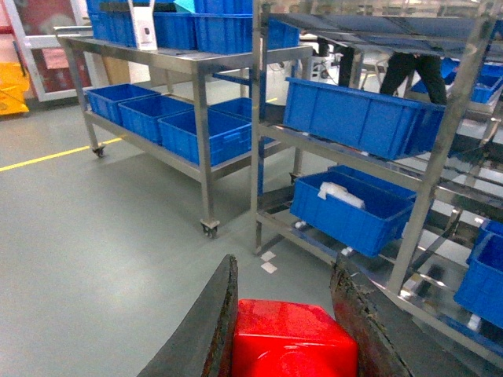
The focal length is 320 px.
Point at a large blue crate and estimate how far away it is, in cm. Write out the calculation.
Location: (390, 127)
Edge pixels: (355, 148), (366, 92)
Span in the image = sqrt((366 - 355)^2 + (148 - 92)^2) = 57 px
True span ≈ 17.0 cm
Distance = focal length * true span / span in the image = 320 * 17.0 / 57 = 95.4 cm
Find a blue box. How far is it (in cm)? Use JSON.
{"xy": [228, 133], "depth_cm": 153.7}
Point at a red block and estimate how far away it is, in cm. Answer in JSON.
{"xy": [284, 339], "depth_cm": 7.8}
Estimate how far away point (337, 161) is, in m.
1.004
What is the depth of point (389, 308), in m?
0.073
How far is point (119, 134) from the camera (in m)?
2.031
